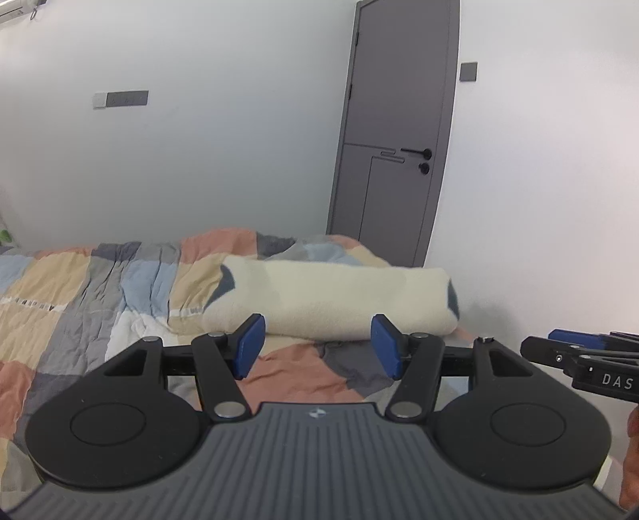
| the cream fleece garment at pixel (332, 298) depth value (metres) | 0.57 |
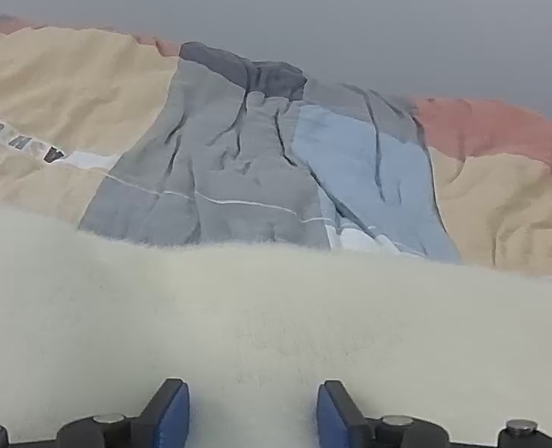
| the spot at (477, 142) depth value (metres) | 0.64 |
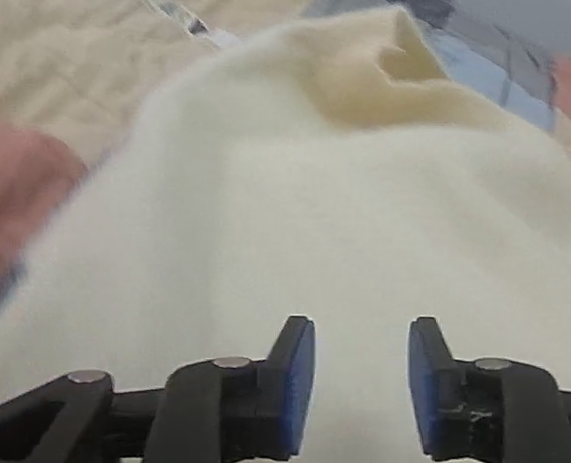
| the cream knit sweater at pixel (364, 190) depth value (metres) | 0.29 |
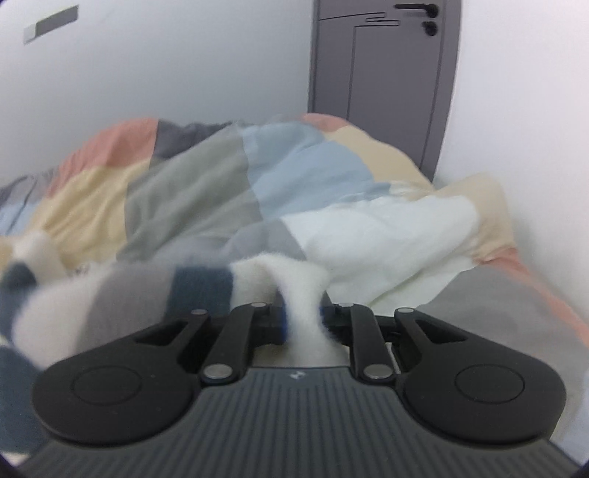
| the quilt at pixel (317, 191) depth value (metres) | 0.31 |
